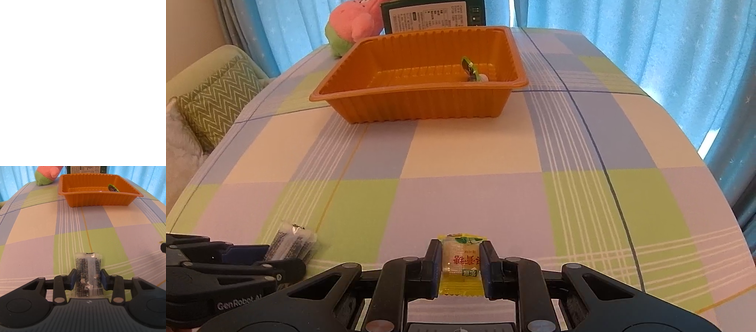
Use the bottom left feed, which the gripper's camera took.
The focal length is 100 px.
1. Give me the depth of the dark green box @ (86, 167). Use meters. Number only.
0.368
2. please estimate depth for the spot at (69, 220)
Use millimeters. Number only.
259
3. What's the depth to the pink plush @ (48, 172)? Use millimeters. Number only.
385
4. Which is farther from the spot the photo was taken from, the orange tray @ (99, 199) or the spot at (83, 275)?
orange tray @ (99, 199)
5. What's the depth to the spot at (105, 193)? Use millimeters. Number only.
250
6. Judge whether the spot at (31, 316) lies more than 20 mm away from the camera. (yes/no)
Yes
